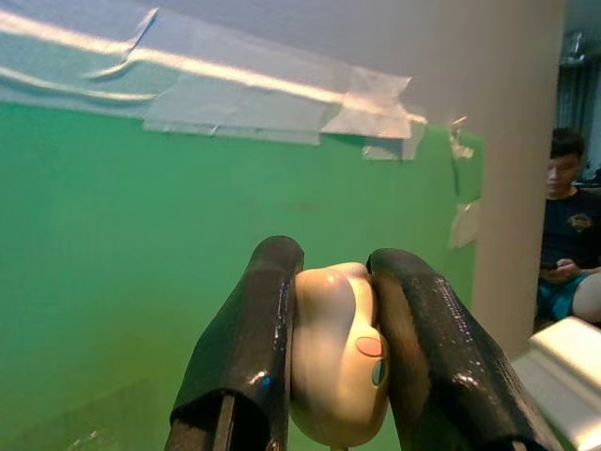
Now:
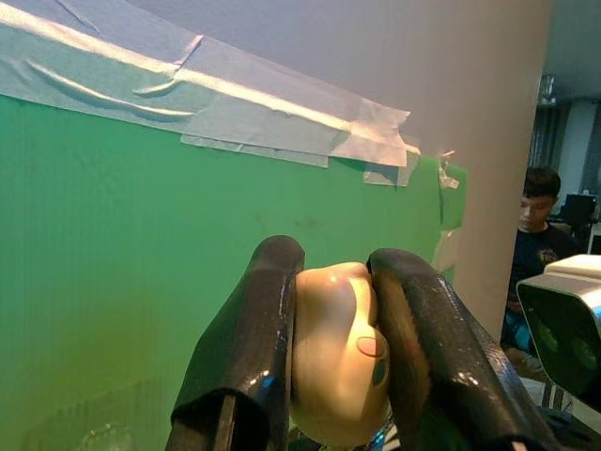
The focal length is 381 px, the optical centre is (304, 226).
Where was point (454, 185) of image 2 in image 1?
[469, 154]
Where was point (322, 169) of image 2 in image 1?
[314, 147]
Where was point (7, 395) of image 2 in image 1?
out of view
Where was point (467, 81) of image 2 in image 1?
[475, 40]
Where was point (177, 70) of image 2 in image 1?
[131, 50]
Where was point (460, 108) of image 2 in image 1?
[470, 71]
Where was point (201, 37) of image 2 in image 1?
[156, 10]
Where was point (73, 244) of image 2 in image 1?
[30, 248]
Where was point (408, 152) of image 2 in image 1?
[412, 122]
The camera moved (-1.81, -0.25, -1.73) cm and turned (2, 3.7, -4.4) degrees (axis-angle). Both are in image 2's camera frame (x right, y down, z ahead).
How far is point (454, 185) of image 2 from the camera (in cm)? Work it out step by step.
Match in image 1: (469, 154)
Lens distortion: small
Corrected for the turn = (469, 154) rotated by (-2, -3.7, 4.4) degrees = (444, 181)
Parallax in x = 444 - 454 = -10 px
Pixels from centre = 444 - 304 = 140 px
Depth = (focal length × move right - pixels from centre × move ahead) / parallax = (381 × (-1.81) - 140 × (-1.73)) / (-10) = (-689.61 - (-242.2)) / (-10) = -447.41 / (-10) = 44.7 cm
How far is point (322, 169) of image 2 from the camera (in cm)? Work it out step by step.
Match in image 1: (314, 147)
Lens distortion: small
Corrected for the turn = (314, 147) rotated by (-2, -3.7, 4.4) degrees = (295, 161)
Parallax in x = 295 - 322 = -27 px
Pixels from centre = 295 - 304 = -9 px
Depth = (focal length × move right - pixels from centre × move ahead) / parallax = (381 × (-1.81) - (-9) × (-1.73)) / (-27) = (-689.61 - 15.57) / (-27) = -705.18 / (-27) = 26.1 cm
